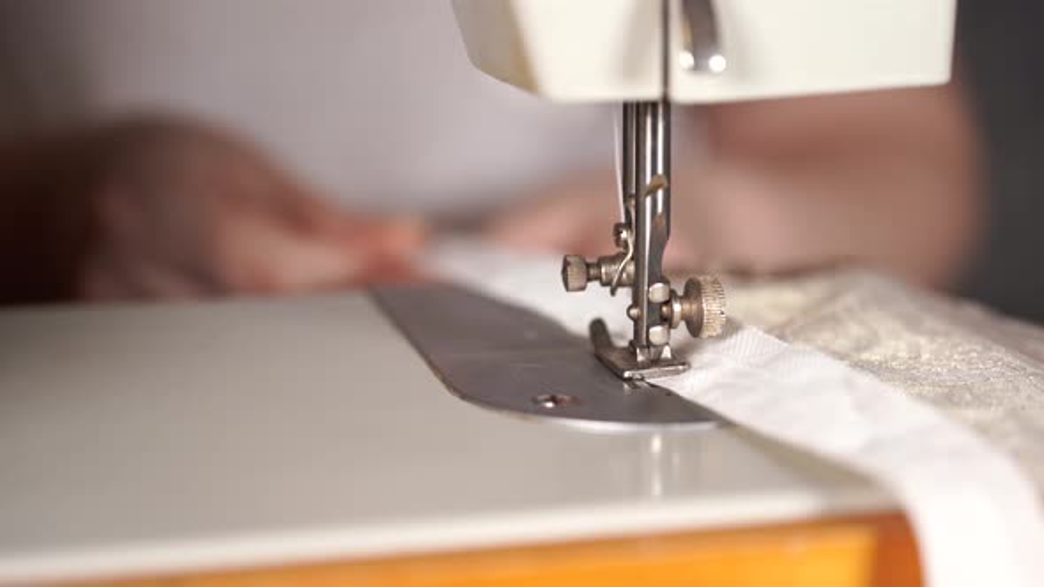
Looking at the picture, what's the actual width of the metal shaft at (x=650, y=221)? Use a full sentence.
The width of the metal shaft at (x=650, y=221) is 0.6 cm.
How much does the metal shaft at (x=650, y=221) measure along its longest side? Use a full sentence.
A ruler laid along the metal shaft at (x=650, y=221) would read about 4.9 cm.
